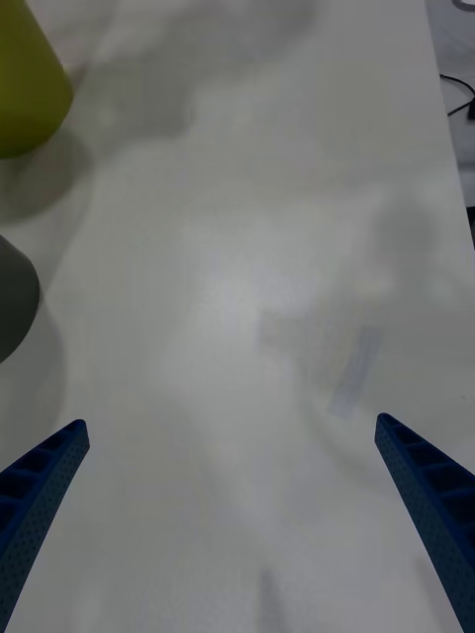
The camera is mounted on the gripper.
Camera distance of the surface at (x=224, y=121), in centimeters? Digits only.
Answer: 43.6
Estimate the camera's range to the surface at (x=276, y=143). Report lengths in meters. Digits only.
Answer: 0.412
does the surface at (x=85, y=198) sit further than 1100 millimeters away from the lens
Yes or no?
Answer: No
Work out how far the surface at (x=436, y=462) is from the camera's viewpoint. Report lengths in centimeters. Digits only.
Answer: 11.5
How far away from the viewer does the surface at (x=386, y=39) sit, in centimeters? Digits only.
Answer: 42.3
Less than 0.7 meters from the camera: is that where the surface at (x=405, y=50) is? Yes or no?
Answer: Yes
